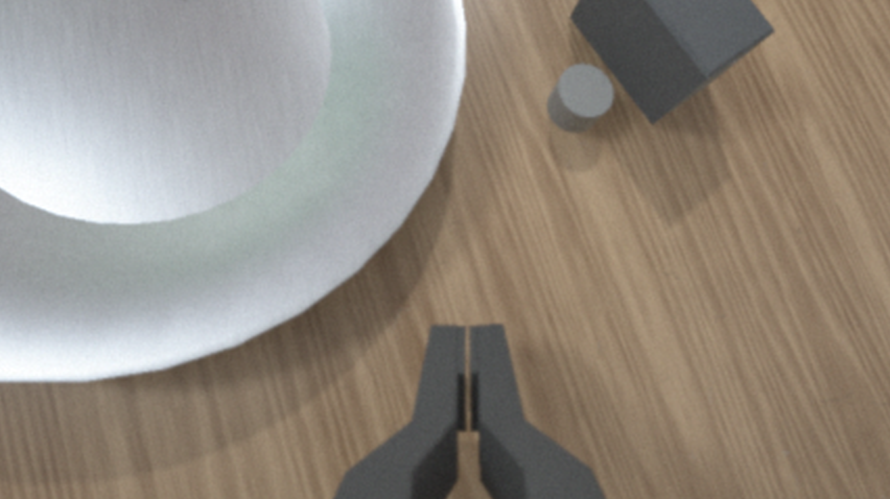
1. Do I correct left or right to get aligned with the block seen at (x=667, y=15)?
Right
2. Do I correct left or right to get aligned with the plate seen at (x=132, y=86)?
Left
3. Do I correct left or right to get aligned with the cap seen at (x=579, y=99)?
Right
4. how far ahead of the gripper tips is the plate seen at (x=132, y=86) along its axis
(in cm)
5.1 cm
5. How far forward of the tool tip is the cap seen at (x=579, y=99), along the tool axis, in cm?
6.2 cm
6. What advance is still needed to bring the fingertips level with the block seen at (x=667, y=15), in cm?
6.1 cm
